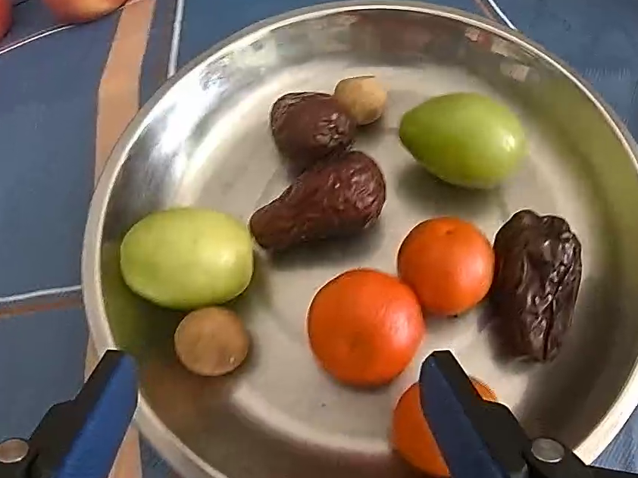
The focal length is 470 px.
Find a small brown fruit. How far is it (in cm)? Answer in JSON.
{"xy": [211, 341], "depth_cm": 15.6}
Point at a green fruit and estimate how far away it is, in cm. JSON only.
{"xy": [187, 257], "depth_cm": 16.0}
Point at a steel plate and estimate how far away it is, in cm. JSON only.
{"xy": [202, 140], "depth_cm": 21.1}
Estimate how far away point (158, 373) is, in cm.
15.5
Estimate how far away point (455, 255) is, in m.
0.144
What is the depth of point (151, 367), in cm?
15.5
